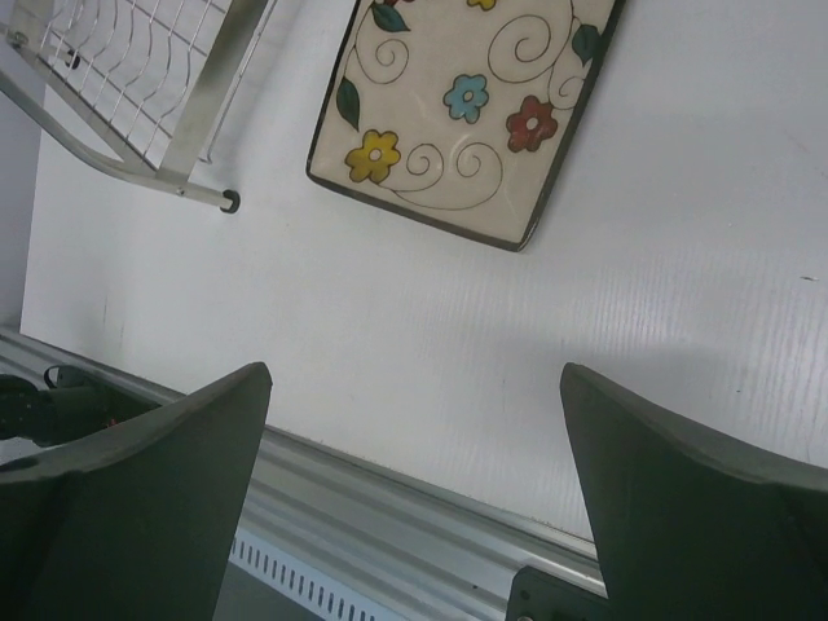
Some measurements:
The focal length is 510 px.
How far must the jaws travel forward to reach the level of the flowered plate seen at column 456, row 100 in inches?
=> Measured along the approach axis, the fingertips are short of the flowered plate by 10.9 inches.
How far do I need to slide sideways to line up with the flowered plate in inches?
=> With respect to the gripper tips, the lateral displacement of the flowered plate is 1.2 inches to the right.
